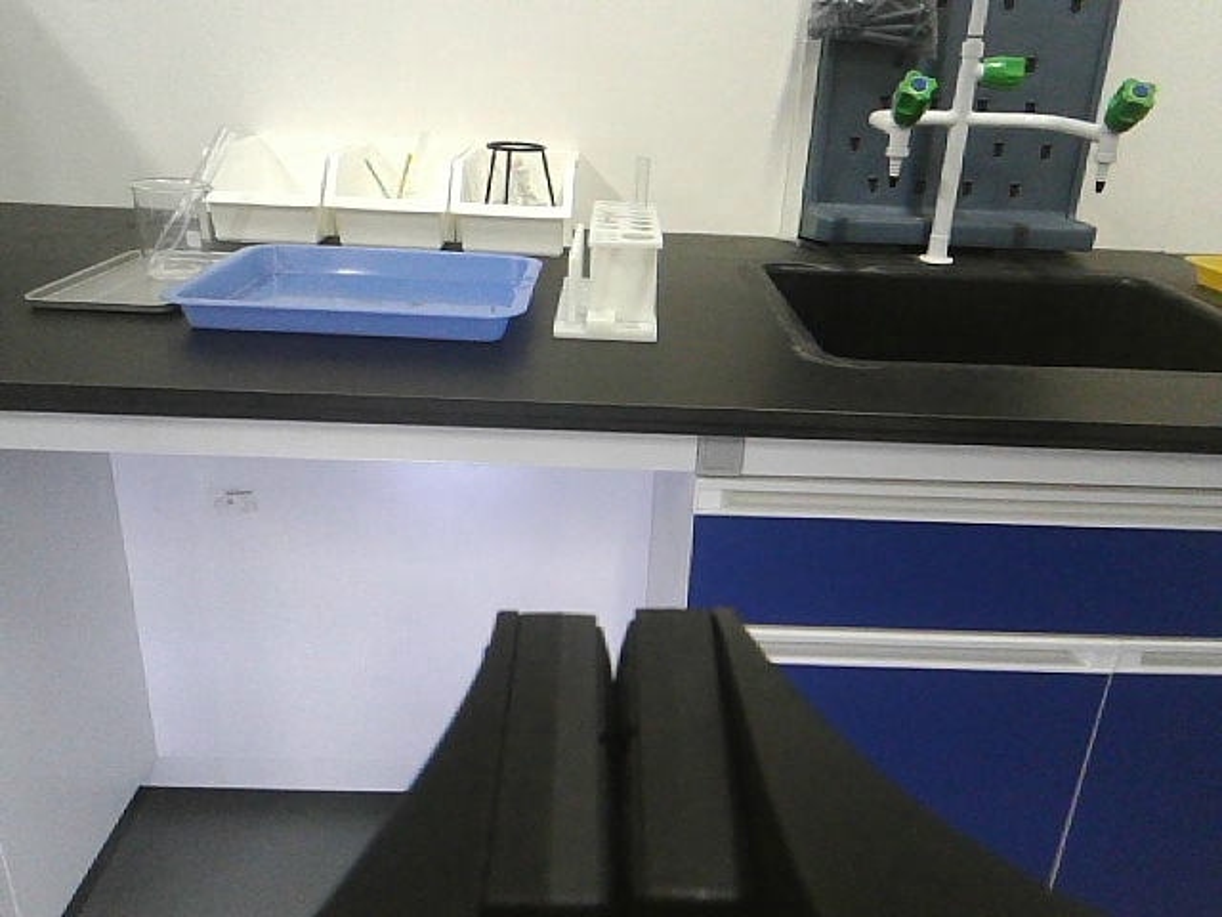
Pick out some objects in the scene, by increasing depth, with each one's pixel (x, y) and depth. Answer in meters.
1. blue cabinet: [772, 570]; 0.815 m
2. blue cabinet: [999, 757]; 0.890 m
3. white tube rack: [610, 289]; 0.909 m
4. blue cabinet: [1144, 839]; 0.930 m
5. clear beaker: [170, 214]; 0.989 m
6. grey flat tray: [121, 281]; 1.006 m
7. blue plastic tray: [260, 287]; 1.017 m
8. white lab faucet: [909, 109]; 1.035 m
9. white plastic bin: [497, 226]; 1.213 m
10. black sink: [921, 316]; 1.257 m
11. white plastic bin: [379, 191]; 1.332 m
12. white plastic bin: [264, 188]; 1.358 m

